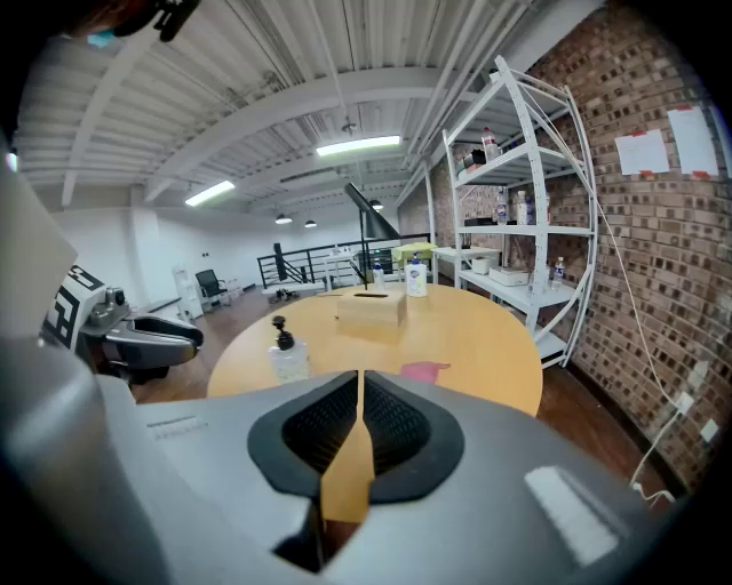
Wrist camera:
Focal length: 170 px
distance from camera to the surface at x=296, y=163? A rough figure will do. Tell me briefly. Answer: I'd say 3.0 m.
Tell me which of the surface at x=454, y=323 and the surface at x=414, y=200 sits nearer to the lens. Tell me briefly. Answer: The closer one is the surface at x=454, y=323.
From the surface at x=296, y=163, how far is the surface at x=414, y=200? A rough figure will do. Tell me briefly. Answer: Around 3.1 m.
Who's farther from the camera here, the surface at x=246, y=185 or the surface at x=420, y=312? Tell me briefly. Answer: The surface at x=246, y=185 is further.
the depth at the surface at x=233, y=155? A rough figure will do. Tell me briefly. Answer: Maybe 2.2 m.
